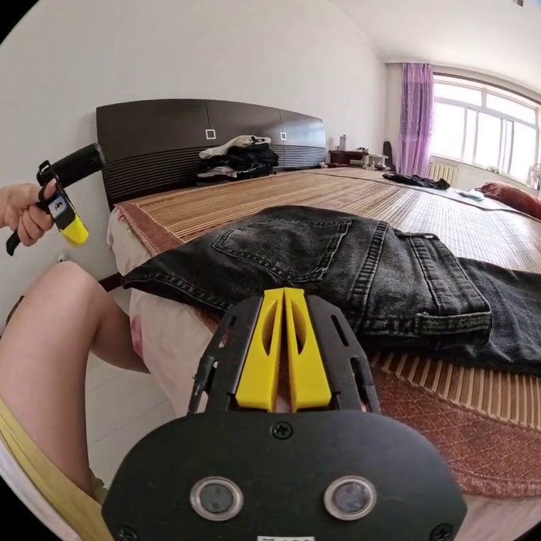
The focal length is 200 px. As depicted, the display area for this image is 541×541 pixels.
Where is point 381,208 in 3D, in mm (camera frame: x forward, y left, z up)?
(707, -433, 243)

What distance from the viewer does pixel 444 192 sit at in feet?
3.777

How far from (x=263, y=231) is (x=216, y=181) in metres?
1.238

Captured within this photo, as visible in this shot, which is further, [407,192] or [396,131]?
[396,131]

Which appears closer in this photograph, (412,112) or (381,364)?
(381,364)

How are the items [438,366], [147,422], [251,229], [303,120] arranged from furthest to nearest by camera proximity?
[303,120] → [147,422] → [251,229] → [438,366]

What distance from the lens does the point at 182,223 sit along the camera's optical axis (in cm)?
61.9

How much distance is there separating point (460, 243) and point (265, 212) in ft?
1.928

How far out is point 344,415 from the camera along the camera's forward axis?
47mm

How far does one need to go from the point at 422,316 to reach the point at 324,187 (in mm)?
1033

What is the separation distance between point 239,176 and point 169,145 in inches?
28.14

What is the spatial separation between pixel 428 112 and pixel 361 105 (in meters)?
1.646

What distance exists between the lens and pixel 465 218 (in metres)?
0.627

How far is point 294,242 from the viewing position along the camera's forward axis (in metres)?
0.390

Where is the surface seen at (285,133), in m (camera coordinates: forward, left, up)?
(2.171, -0.150, 1.674)

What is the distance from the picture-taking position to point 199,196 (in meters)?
0.969

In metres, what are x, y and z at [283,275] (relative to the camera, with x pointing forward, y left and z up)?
(0.309, -0.020, -0.008)

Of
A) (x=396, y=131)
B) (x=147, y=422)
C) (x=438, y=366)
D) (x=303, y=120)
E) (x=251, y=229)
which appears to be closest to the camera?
(x=438, y=366)

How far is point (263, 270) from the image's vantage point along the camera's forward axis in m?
0.320

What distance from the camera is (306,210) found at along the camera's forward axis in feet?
1.707

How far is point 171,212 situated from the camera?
74.6 cm

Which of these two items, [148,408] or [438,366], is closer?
[438,366]

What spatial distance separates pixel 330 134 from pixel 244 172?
7.843 feet
